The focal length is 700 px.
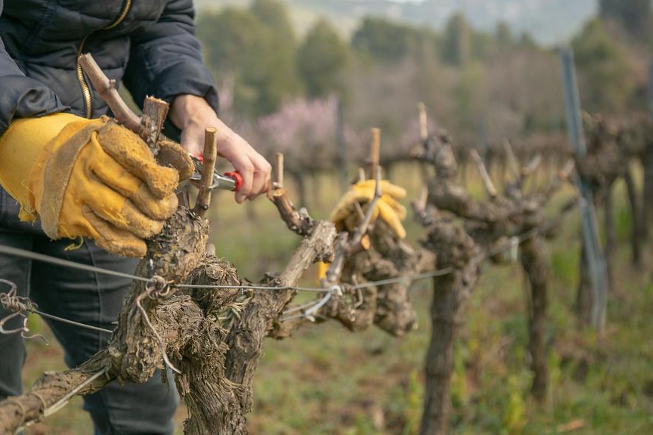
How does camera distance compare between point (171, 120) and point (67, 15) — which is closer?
point (67, 15)

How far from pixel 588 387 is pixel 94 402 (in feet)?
10.6

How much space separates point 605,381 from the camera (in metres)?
4.24

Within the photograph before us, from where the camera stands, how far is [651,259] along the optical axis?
732 centimetres

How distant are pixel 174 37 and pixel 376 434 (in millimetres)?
2439

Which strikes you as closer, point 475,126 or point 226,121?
point 226,121

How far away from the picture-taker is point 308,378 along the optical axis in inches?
188

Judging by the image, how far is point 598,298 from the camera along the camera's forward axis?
17.0 feet

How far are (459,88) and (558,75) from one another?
4.98 metres

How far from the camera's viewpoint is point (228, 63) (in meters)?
33.9

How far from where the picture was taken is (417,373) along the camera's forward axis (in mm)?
4542

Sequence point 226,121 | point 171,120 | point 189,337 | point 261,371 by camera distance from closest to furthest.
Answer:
point 189,337
point 171,120
point 261,371
point 226,121

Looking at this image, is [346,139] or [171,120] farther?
[346,139]

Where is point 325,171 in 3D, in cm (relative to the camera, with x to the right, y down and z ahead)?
(-2, -101, 1549)

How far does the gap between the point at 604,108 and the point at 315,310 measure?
29325 millimetres

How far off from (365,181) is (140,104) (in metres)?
0.80

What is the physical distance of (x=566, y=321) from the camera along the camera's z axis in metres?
5.25

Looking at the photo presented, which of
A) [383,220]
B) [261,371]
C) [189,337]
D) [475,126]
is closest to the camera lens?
[189,337]

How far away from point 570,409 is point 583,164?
6.83 feet

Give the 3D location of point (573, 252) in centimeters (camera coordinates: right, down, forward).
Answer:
(227, 32, 648)

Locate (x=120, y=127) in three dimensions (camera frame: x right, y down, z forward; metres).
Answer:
(-0.32, -0.14, 1.09)

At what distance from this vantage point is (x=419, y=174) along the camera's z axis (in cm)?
2435

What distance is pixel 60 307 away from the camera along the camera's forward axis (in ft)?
5.87
